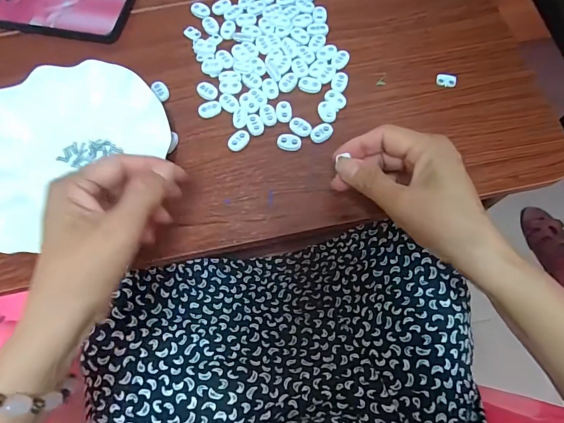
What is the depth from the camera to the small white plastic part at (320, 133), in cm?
36.1
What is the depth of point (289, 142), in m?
0.358
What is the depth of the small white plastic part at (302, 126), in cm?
36.4
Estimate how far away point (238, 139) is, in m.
0.360
